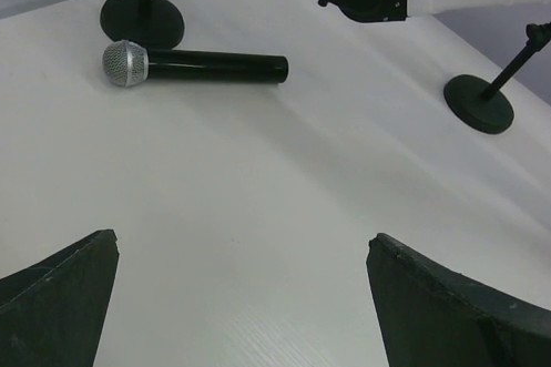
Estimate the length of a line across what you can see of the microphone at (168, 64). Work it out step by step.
Physical size ≈ 23.2 cm
Opposite edges: (103, 64), (288, 64)
Size in pixels = 288 - 103 = 185 px
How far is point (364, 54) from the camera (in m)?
0.68
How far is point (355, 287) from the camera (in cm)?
44.7
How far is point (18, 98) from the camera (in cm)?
46.2
